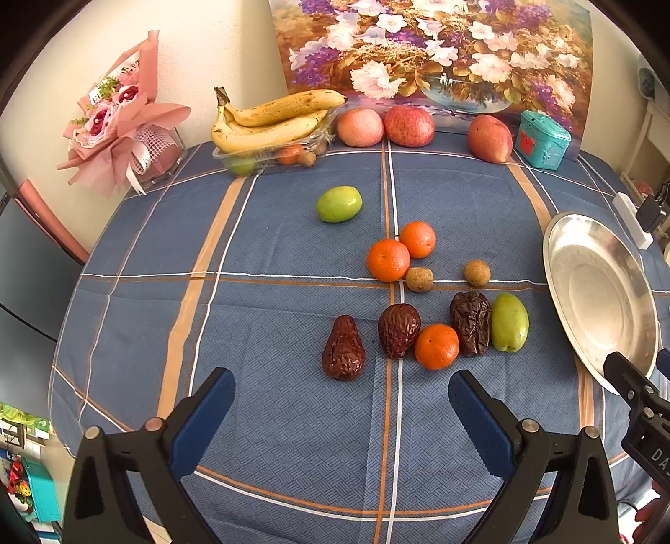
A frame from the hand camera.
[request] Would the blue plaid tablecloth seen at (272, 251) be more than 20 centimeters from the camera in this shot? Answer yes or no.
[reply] Yes.
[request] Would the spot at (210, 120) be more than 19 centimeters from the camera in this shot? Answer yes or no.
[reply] Yes.
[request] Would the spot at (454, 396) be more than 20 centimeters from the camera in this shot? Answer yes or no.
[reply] No.
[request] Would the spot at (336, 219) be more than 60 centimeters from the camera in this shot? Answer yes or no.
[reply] No.
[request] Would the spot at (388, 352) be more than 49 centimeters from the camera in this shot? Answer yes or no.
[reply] No.
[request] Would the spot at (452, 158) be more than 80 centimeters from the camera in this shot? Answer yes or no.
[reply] No.
